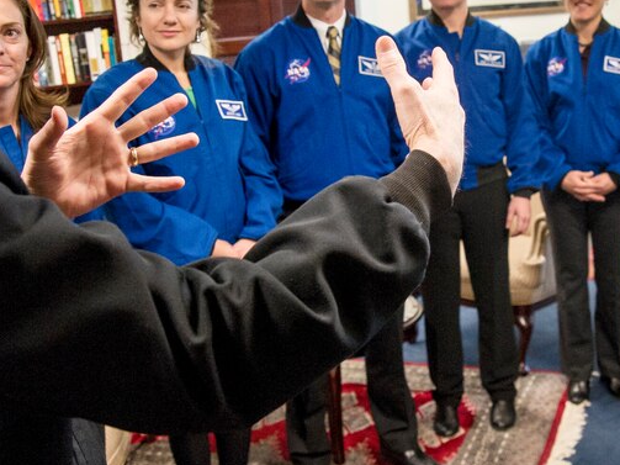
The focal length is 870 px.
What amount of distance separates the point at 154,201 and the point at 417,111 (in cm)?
158

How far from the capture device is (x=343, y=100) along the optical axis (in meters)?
2.72

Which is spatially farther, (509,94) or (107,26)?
(107,26)

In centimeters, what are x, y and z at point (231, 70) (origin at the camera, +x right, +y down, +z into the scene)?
(-24, -49, 269)

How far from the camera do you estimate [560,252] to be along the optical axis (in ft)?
10.7

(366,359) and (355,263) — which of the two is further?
(366,359)

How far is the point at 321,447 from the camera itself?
9.26ft

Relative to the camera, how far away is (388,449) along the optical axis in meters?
2.93

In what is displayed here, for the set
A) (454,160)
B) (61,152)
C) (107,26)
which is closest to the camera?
(454,160)

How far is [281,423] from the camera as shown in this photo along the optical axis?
3.43 metres

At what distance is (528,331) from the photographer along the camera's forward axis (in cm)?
359

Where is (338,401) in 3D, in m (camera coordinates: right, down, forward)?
(0.10, 0.56, 2.96)

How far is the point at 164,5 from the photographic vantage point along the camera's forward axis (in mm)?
2531

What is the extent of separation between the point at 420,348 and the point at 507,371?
0.88 meters

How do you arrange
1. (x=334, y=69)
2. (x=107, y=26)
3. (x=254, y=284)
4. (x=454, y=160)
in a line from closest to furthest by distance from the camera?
(x=254, y=284), (x=454, y=160), (x=334, y=69), (x=107, y=26)

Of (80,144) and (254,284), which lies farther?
(80,144)

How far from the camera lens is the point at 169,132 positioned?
248 centimetres

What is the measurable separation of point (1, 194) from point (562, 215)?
111 inches

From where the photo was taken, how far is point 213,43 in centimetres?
302

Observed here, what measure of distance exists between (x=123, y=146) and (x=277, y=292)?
0.44 metres

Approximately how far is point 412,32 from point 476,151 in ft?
1.66

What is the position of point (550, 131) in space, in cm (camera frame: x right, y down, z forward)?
(92, -39, 324)

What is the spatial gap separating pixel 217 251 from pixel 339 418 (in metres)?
0.84
